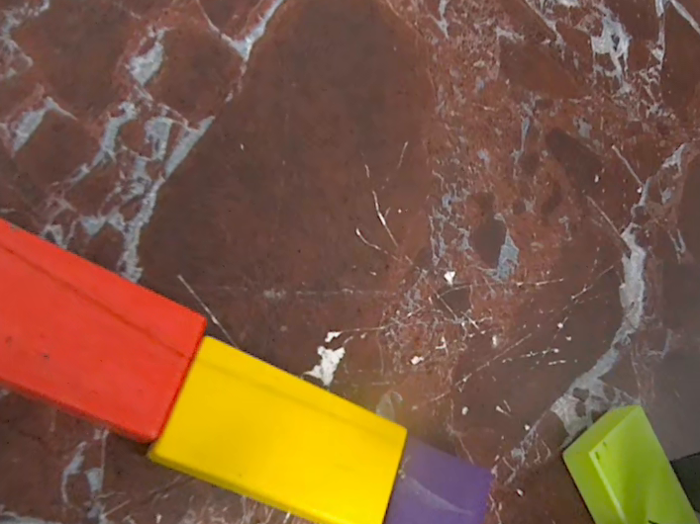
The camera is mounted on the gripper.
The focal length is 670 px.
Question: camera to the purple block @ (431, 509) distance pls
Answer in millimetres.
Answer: 181 millimetres

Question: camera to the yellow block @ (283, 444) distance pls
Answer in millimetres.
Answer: 165 millimetres

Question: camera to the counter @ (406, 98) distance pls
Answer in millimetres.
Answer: 224 millimetres

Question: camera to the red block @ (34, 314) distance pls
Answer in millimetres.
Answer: 144 millimetres

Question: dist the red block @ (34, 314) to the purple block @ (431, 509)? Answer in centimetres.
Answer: 10.6 centimetres

